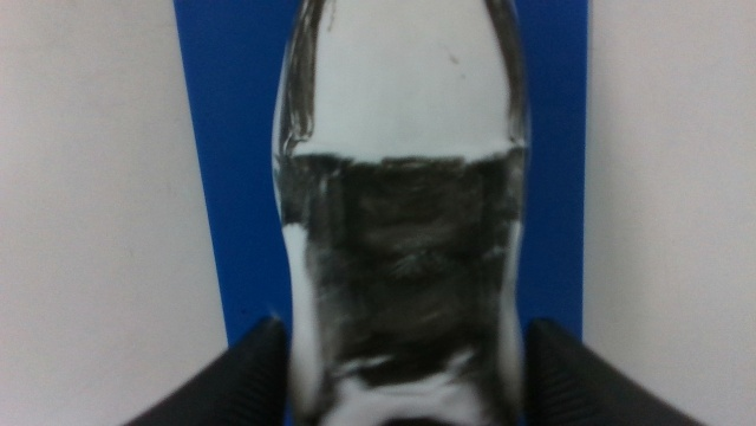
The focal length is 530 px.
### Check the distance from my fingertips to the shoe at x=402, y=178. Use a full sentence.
From the fingertips, the distance to the shoe at x=402, y=178 comes to 1.9 inches.

